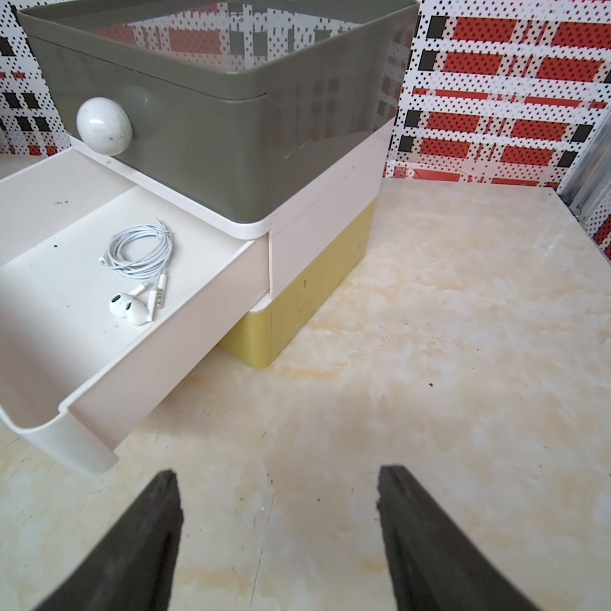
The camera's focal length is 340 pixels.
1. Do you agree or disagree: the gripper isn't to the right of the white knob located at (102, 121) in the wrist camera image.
disagree
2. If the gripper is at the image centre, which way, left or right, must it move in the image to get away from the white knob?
right
